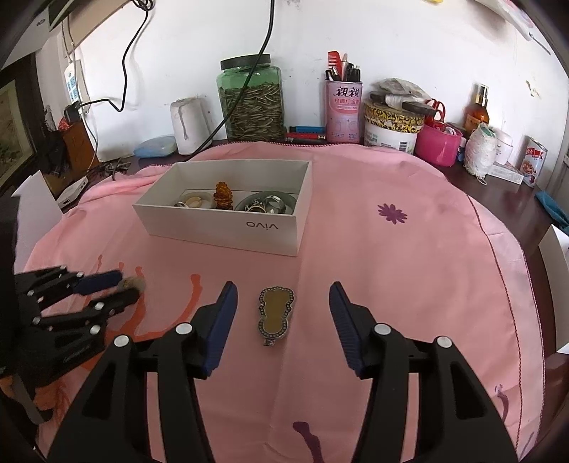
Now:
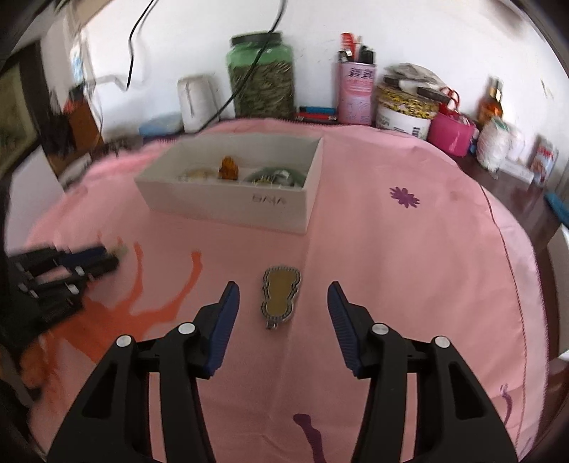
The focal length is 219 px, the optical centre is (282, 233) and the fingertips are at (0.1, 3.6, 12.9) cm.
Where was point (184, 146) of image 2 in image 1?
[179, 171]
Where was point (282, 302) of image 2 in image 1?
[278, 320]
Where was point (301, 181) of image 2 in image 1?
[292, 205]
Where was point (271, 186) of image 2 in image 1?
[264, 211]
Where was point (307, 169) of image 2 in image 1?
[297, 193]
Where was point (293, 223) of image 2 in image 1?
[286, 247]
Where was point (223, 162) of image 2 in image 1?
[217, 187]
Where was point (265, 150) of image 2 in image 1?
[257, 174]
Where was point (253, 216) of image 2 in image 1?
[248, 240]
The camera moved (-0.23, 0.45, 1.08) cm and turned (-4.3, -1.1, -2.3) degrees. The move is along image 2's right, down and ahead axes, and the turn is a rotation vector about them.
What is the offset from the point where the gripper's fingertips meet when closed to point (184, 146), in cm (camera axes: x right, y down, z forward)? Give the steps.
In image 1: (179, 171)
Lens distortion: too large to triangulate
Estimated depth ≈ 25.3 cm
Right of the camera ≈ -13.0 cm
Down from the camera ≈ -11.4 cm
Offset = (right, down, depth) - fingertips = (-13.0, -11.4, 25.3) - (0.1, 3.6, 12.9) = (-13.1, -15.0, 12.4) cm
Would closing now pinch that exact spot? no
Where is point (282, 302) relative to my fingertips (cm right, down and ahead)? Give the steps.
In image 1: (278, 320)
Lens distortion: small
Without the rotation = (278, 320) rotated by (4.3, 1.1, 2.3) degrees = (279, 301)
Shift in x = 279 - 282 = -3 px, too small to triangulate
Estimated depth ≈ 13.9 cm
Right of the camera = (x - centre x) × depth / focal length = (282 - 282) × 13.9 / 219 = 0.0 cm
Down from the camera = (y - centre y) × depth / focal length = (302 - 233) × 13.9 / 219 = 4.4 cm
Offset = (right, down, depth) - fingertips = (0.0, 4.4, 13.9) - (0.1, 3.6, 12.9) = (-0.1, 0.8, 1.0) cm
Would closing now pinch that exact spot? maybe
